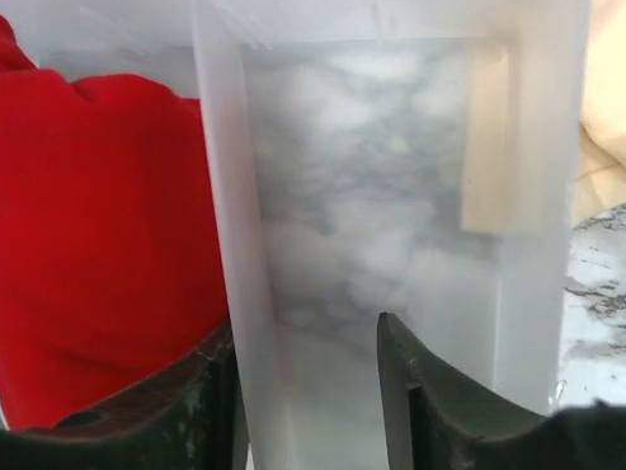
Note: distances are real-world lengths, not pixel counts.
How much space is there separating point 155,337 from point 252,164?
0.060 meters

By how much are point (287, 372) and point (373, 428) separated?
34mm

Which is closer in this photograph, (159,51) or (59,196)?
(59,196)

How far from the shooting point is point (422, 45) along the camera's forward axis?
0.146 meters

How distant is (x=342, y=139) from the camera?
0.503ft

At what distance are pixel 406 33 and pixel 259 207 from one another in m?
0.068

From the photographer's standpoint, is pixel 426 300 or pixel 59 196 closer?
pixel 59 196

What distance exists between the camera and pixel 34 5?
0.153 metres

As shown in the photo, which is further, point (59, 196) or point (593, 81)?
point (593, 81)

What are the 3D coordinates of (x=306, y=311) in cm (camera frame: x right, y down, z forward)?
(-0.2, 2.5, 16.1)

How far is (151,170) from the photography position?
11.8 centimetres

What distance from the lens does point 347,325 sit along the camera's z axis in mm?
159

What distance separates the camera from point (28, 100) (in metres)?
0.111

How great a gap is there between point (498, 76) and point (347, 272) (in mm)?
73

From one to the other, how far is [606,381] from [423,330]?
0.059 m

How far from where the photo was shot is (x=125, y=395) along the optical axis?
0.285ft

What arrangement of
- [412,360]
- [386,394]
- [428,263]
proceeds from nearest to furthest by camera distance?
[412,360] → [386,394] → [428,263]

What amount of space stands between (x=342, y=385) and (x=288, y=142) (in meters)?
0.080

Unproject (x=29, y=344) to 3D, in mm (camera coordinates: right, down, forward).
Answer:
(-68, 27, 121)

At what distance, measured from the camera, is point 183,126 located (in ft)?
0.396

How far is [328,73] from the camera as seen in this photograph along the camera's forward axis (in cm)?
15.2

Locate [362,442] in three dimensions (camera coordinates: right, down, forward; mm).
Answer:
(17, 70, 163)

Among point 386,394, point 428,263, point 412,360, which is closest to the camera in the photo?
point 412,360
